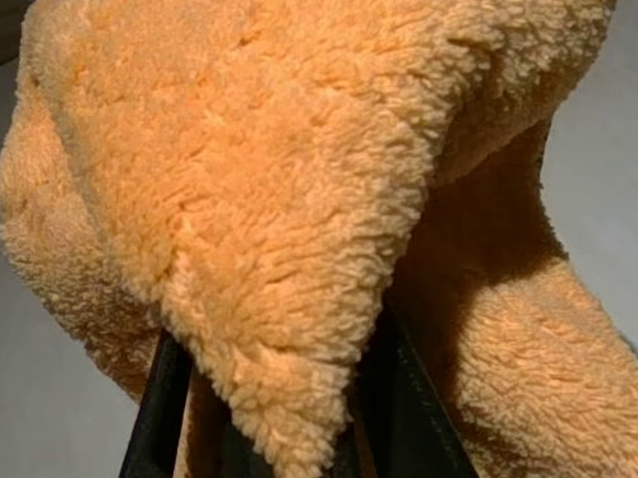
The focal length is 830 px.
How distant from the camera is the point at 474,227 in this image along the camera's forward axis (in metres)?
0.134

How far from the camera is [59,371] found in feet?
1.164

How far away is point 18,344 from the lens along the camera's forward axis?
0.368m

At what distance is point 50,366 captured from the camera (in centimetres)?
35.7

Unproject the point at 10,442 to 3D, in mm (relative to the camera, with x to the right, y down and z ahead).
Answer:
(-132, 87, 337)

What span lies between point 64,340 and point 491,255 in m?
0.274

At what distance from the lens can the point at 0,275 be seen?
394 mm

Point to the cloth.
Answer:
[320, 144]

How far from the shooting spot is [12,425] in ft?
1.127

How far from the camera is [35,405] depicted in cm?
34.6

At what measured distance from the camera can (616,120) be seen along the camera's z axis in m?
0.375

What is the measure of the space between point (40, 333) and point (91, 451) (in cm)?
6.9

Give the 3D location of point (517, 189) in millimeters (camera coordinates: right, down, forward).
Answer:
(31, -8, 139)
